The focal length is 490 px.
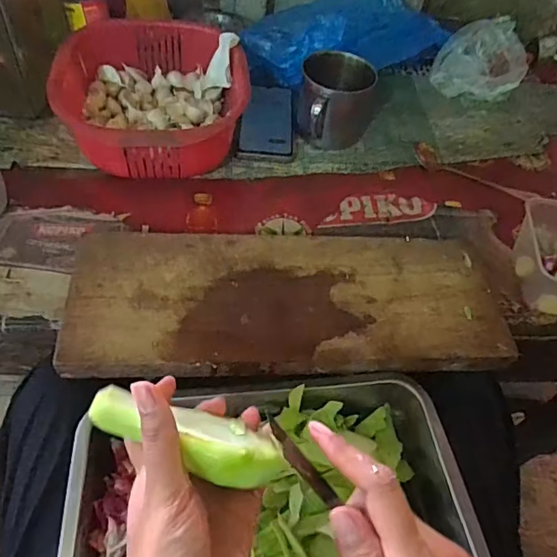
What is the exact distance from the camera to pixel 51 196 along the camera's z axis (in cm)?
56.5

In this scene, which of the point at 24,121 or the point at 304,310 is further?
the point at 24,121

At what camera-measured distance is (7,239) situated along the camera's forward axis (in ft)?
1.716

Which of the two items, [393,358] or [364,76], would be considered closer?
[393,358]

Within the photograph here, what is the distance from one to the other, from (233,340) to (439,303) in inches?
8.29

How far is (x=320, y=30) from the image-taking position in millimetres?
653

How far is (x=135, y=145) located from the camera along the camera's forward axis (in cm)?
53.5

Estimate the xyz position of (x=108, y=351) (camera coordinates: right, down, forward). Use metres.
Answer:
(-0.147, 0.063, 0.428)

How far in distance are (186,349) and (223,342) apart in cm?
3.4

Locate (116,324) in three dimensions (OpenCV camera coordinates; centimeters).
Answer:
(-14.5, 4.1, 44.1)

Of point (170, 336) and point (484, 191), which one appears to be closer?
point (170, 336)

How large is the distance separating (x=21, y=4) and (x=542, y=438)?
1.125 meters

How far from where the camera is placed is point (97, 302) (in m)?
0.452

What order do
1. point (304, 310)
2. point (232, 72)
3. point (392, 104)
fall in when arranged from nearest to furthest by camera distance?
point (304, 310)
point (232, 72)
point (392, 104)

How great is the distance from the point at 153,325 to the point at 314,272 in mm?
168

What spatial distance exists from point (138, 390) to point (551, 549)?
109.1cm

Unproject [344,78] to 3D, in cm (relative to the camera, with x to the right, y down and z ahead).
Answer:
(8.8, -26.6, 65.7)

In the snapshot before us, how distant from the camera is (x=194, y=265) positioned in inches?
19.23

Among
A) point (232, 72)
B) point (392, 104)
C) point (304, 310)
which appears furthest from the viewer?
point (392, 104)

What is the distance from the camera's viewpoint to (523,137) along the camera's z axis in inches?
29.24

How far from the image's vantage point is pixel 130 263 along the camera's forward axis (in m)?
0.481

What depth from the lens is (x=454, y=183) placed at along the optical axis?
2.138 ft
